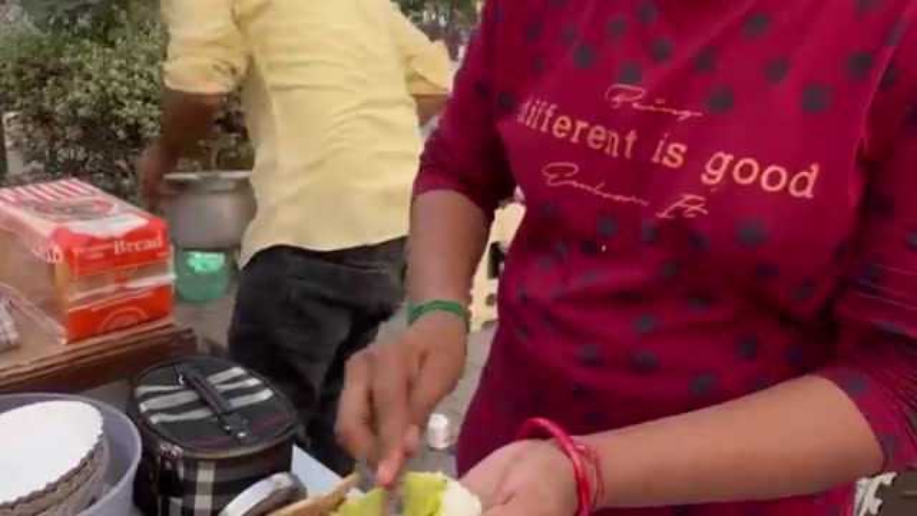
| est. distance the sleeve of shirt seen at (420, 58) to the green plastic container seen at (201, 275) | 101.4 centimeters |
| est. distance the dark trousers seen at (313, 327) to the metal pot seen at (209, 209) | 48.0 centimeters |
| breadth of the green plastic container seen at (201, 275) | 13.0 centimeters |
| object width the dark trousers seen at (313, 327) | 35.4 centimeters |
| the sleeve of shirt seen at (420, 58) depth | 342.8 centimeters |
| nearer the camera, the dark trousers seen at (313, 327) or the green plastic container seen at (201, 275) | the dark trousers |
